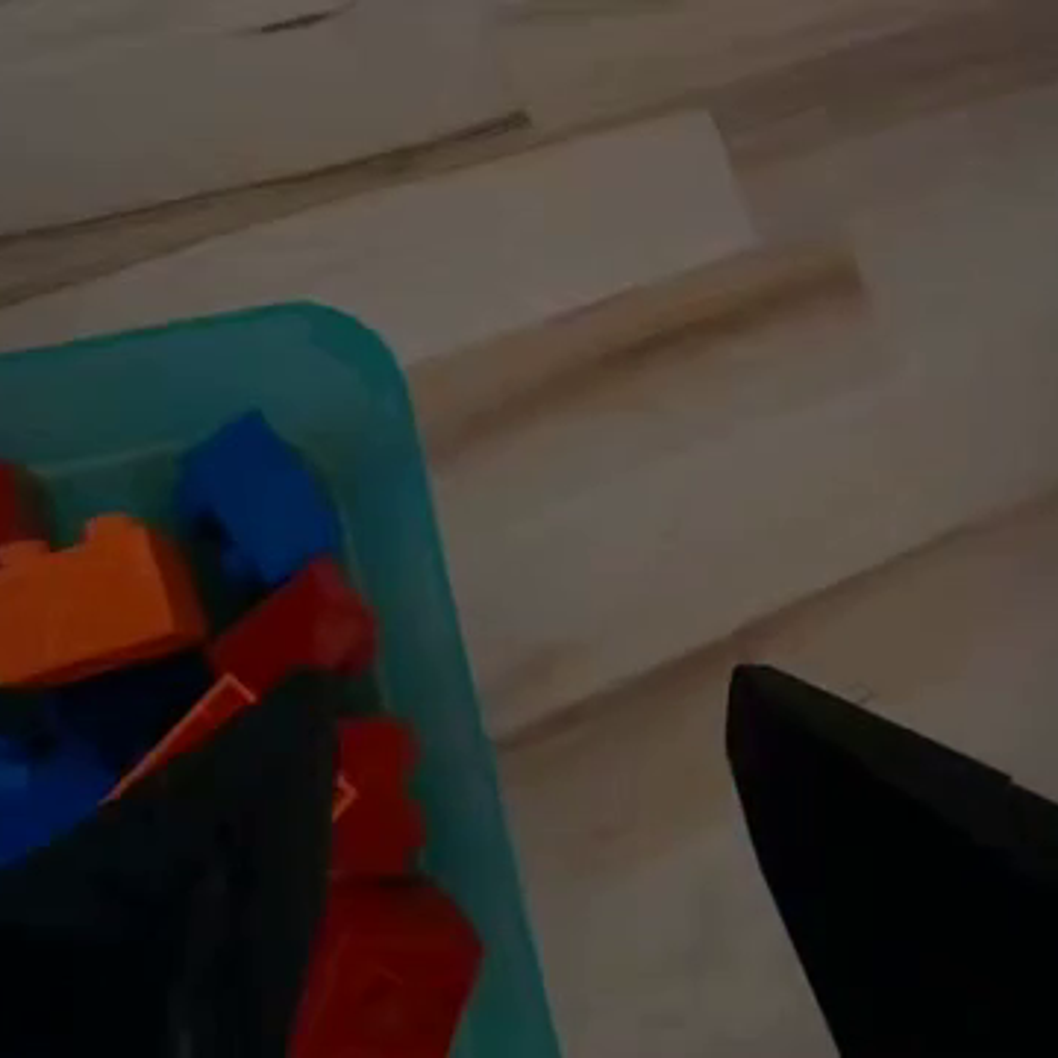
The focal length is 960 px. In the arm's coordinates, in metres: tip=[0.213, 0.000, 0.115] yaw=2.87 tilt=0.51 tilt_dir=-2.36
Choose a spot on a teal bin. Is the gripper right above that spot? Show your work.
Teal bin: at (424, 559)
Spot straight below the gripper: (378, 666)
Offset right in the picture ≈ 0.002 m
Offset up in the picture ≈ 0.020 m
Picture right, in the arm's axes = (cos(yaw), sin(yaw)) = (cos(2.87), sin(2.87)) = (-0.963, 0.268)
Picture up, in the arm's axes = (-sin(yaw), cos(yaw)) = (-0.268, -0.963)
Move = offset right * picture right + offset up * picture up = 0.002 * (-0.963, 0.268) + 0.020 * (-0.268, -0.963) = (-0.007, -0.019) m
Goal = tip + move = (0.213, 0.000) + (-0.007, -0.019) = (0.206, -0.019) m
Length of the move = sqrt((-0.007)^2 + (-0.019)^2) = 0.02025 m
Lined up (within 0.02 m)? 0.02025 >= 0.02, so no
